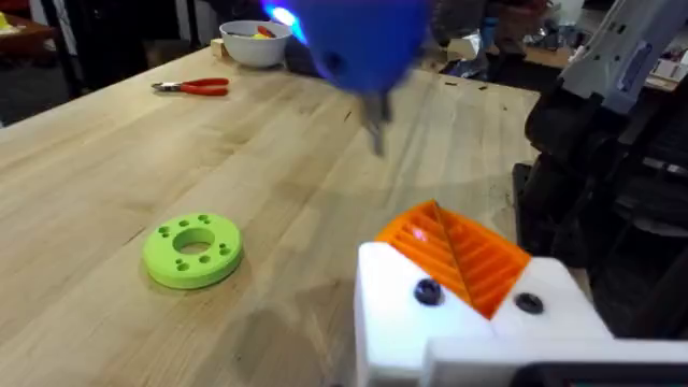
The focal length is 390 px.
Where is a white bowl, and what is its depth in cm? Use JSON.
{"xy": [256, 42], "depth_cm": 78.5}
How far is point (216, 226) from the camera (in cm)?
39.1
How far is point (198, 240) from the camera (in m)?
0.392
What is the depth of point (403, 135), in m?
0.638
